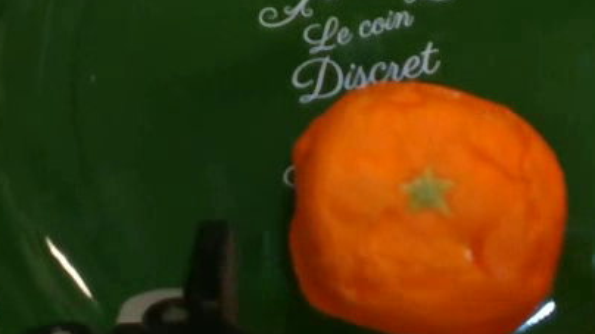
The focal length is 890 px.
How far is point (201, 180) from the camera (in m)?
0.234
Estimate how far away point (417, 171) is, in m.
0.185
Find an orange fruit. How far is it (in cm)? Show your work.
Location: (430, 218)
Opposite edges: (297, 197), (563, 226)
Size in the image = sqrt((563 - 297)^2 + (226 - 197)^2) = 268 px
Actual size: about 5.6 cm
Distance from the camera = focal length * actual size / size in the image = 890 * 5.6 / 268 = 18.6 cm
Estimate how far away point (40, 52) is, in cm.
23.9
